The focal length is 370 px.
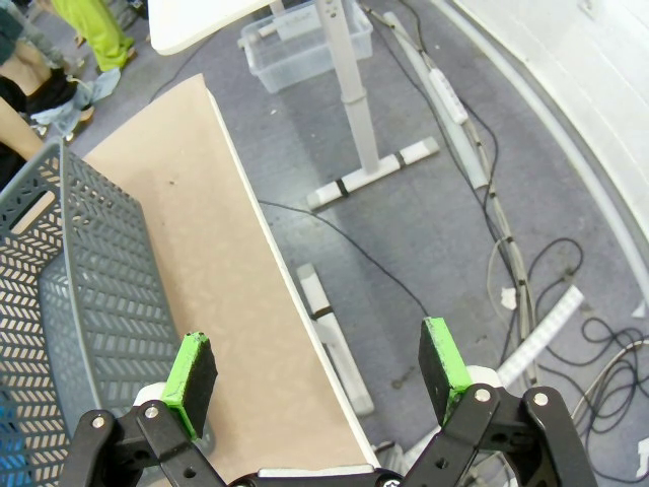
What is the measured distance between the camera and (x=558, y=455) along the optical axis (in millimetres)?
66

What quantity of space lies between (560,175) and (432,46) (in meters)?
0.758

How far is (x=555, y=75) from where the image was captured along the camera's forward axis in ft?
3.370

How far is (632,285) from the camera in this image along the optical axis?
943 millimetres

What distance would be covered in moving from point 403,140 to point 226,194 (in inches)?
42.27

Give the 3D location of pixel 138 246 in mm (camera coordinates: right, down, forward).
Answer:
(-175, -7, 320)

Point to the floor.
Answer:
(488, 204)

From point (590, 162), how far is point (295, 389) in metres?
1.324

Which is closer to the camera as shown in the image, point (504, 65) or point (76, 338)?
point (76, 338)

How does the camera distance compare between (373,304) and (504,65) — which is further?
(504,65)

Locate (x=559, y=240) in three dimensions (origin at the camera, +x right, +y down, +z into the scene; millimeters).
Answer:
(780, -40, 1056)

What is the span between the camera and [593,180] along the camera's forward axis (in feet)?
3.456

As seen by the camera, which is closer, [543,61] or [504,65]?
[543,61]

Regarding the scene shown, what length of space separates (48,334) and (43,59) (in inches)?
77.56

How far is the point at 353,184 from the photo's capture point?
1.248 meters

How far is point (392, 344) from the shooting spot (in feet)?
3.649

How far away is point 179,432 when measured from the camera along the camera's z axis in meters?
0.084

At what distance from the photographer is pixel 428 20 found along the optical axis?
4.614ft
